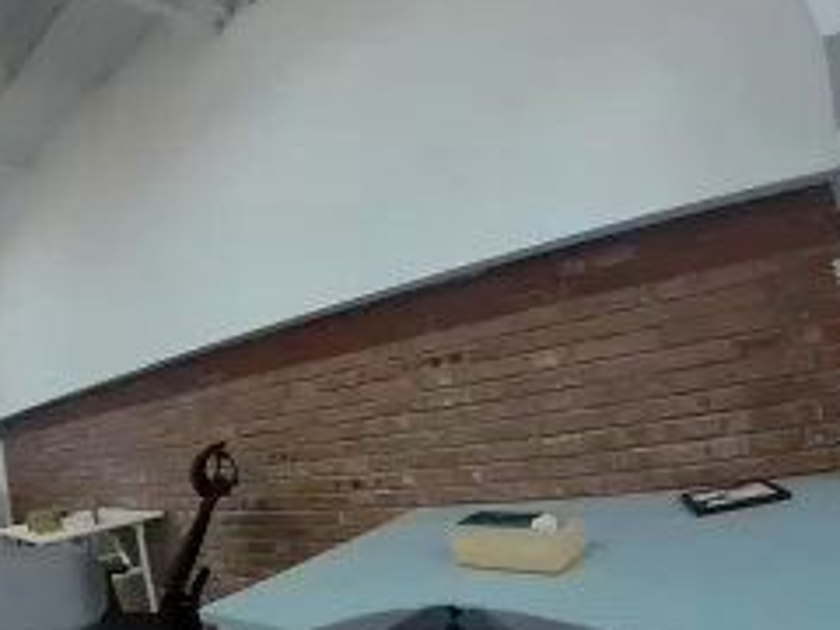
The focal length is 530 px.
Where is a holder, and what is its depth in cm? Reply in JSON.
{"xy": [519, 544], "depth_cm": 92.2}
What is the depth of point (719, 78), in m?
1.096
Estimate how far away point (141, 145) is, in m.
2.181
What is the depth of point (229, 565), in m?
2.109
